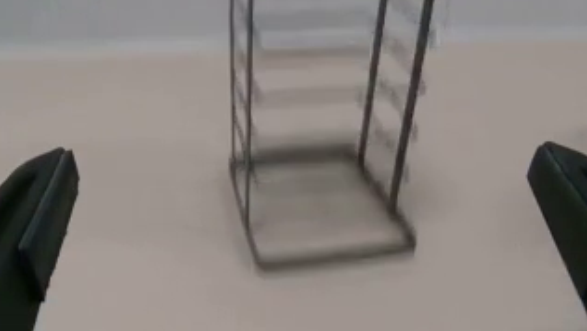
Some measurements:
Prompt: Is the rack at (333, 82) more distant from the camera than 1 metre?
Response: No.

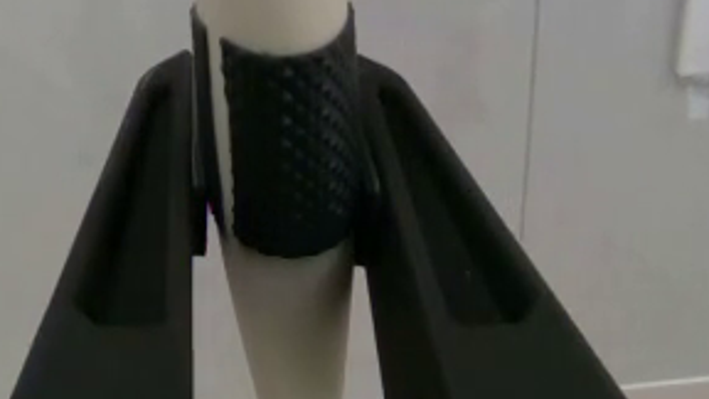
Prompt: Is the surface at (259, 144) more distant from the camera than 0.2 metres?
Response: No.

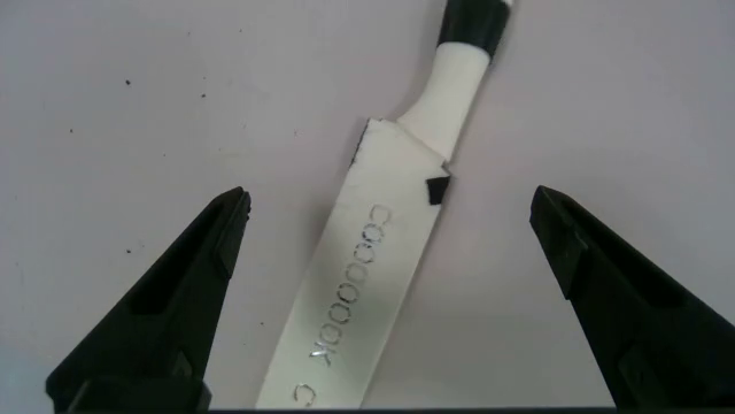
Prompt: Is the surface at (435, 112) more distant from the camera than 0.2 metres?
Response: No.

